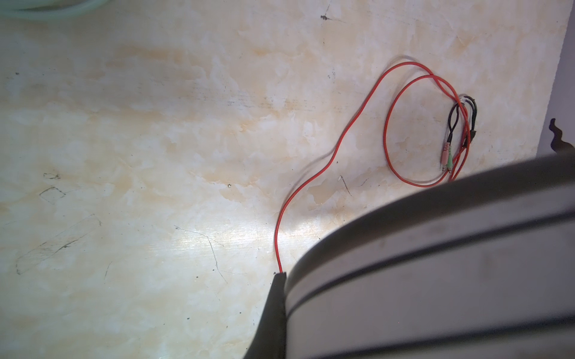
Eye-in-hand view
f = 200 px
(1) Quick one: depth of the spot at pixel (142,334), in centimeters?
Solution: roughly 21.5 cm
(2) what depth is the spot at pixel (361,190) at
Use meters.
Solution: roughly 0.289 m
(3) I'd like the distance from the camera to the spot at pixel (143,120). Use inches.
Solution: roughly 7.2 in
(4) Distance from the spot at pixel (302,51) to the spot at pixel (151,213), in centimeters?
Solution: roughly 22.4 cm
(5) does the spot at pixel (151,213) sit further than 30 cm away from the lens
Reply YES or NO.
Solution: NO
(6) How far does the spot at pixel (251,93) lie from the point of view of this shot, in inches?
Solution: roughly 8.4 in
